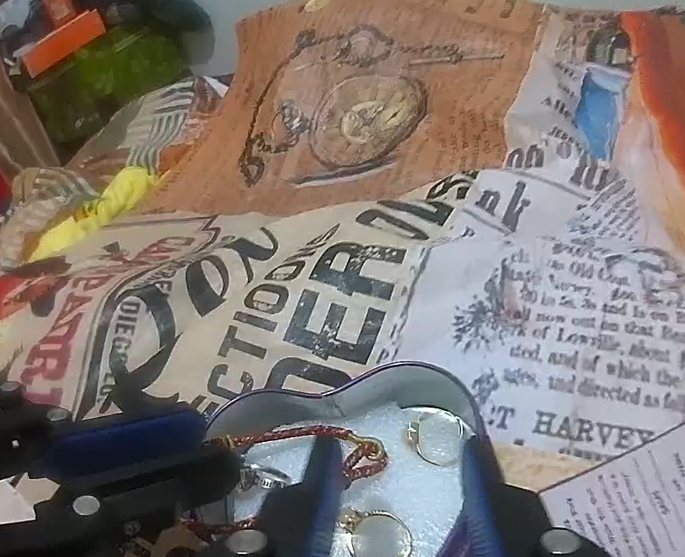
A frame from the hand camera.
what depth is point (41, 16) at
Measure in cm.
Maybe 113.7cm.
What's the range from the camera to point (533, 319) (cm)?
Estimated at 19.7cm.
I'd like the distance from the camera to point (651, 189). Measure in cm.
Depth: 35.1cm.
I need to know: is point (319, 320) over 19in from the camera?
Nope
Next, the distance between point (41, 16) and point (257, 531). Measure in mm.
Looks like 1684mm.
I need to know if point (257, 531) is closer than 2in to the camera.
Nope
